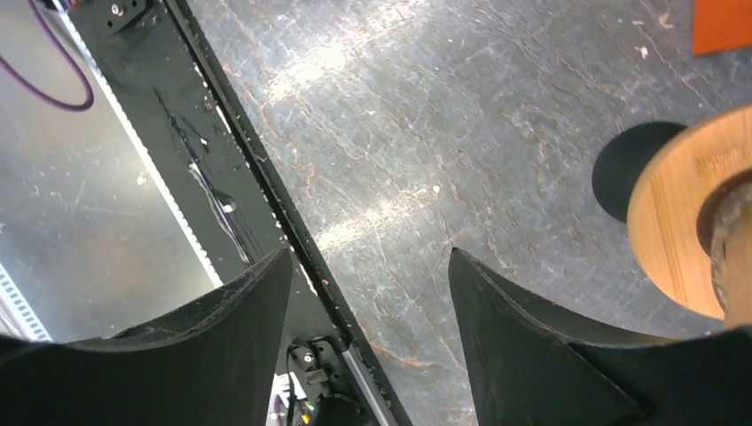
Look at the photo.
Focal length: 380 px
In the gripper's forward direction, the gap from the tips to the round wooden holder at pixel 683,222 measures 4 cm.
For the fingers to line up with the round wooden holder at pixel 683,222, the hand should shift 17 cm right.
